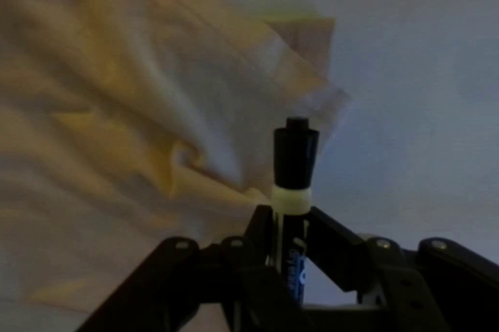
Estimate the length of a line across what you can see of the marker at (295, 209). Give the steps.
Real span ~ 1.6 cm
Endpoints: (272, 207), (309, 211)
Span in pixels = sqrt((309 - 272)**2 + (211 - 207)**2) = 37 px
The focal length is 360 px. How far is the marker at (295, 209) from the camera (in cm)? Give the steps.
Distance from the camera = focal length * real span / span in pixels = 360 * 1.6 / 37 = 15.6 cm
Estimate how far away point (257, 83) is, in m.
0.21
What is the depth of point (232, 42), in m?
0.20
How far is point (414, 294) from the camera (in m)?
0.09
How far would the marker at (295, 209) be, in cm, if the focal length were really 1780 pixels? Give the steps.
Distance from the camera = focal length * real span / span in pixels = 1780 * 1.6 / 37 = 77.0 cm
